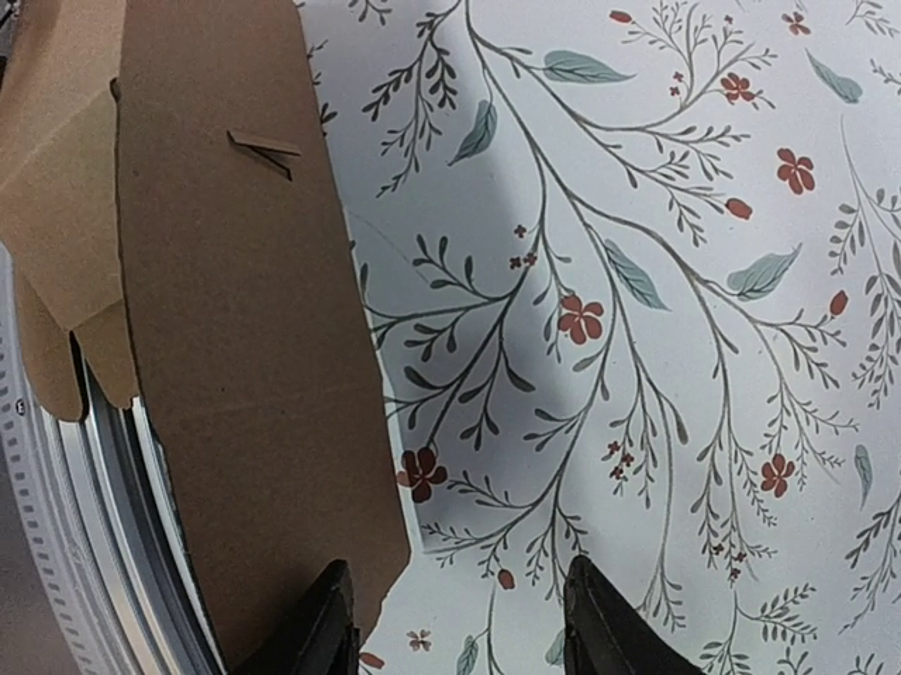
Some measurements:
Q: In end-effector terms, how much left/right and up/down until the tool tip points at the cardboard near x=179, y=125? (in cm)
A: 5.4 centimetres to the left, then 9.1 centimetres up
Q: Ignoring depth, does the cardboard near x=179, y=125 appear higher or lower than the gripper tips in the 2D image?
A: higher
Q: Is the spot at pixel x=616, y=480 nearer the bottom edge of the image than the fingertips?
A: no
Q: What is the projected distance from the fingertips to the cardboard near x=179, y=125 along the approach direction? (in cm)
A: 2.4 centimetres
